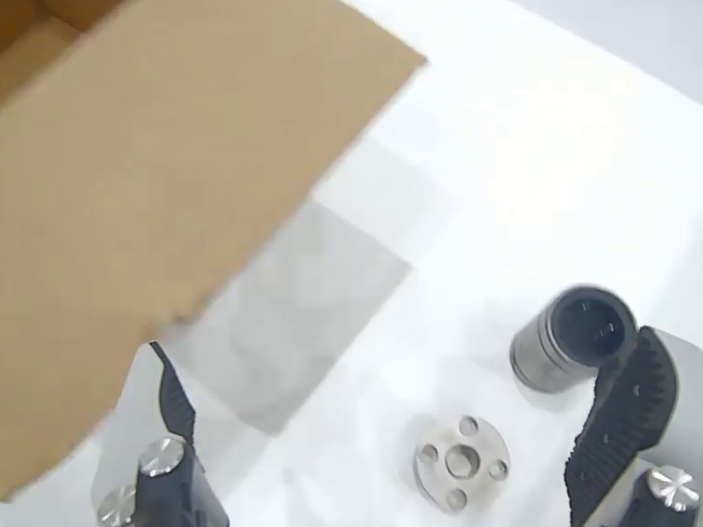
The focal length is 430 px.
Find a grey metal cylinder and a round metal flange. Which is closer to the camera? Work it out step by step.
Grey metal cylinder: pixel (583, 328), depth ≈ 24.3 cm
Round metal flange: pixel (463, 457), depth ≈ 27.6 cm
Compare the depths: 24.3 < 27.6
Closer to the camera: grey metal cylinder
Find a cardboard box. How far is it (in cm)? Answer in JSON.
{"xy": [141, 89], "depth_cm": 16.6}
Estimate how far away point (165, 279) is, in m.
0.149
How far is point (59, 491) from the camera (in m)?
0.265
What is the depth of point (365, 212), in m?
0.331
